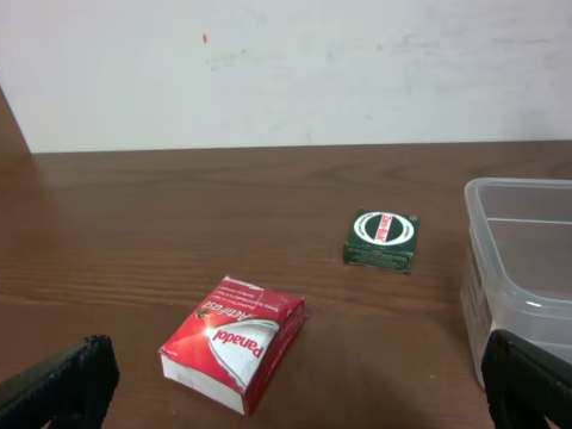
- After exchanging the two side halves of this picture, would the right half contain the part of the container at <558, 287>?
- No.
- Someone directly behind the camera, looking where it looks, wants to face the small green box at <380, 242>. Should they turn left or right?
- Right.
- Was the camera aimed too far left to have the small green box at <380, 242> centred?
- Yes.
